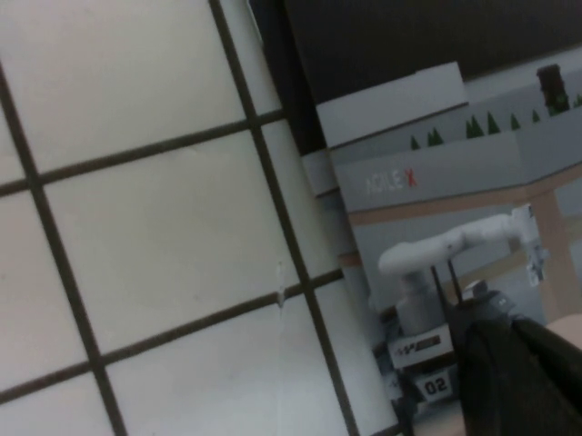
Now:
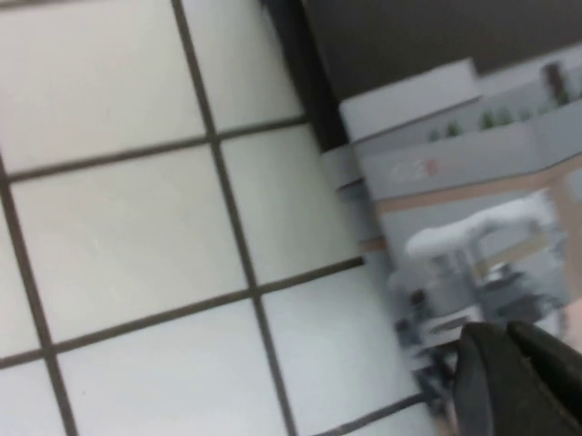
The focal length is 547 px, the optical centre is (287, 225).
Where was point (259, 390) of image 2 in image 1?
out of view
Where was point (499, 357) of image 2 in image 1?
on the gripper
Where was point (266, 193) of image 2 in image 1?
[151, 225]
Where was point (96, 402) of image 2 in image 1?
out of view
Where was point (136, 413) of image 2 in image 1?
out of view
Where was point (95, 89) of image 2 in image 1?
out of view
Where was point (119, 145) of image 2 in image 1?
out of view
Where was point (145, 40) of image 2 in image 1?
out of view
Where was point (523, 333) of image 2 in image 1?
on the gripper
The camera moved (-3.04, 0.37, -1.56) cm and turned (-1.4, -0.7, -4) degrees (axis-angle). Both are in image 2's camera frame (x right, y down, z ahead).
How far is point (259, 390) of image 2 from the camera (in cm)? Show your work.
Match in image 1: out of view, so can't triangulate
Depth ≈ 17.2 cm
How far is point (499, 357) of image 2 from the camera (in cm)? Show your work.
Match in image 1: it moves with the camera, so can't triangulate
Depth ≈ 9.4 cm
